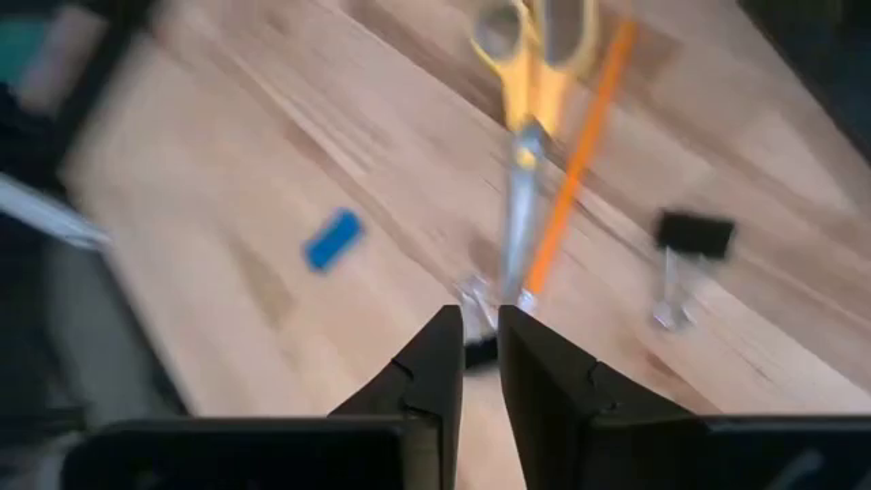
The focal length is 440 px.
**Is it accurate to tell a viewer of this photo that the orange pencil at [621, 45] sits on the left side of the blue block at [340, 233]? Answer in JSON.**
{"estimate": "no"}

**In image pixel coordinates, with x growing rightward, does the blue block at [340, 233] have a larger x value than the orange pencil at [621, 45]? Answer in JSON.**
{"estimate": "no"}

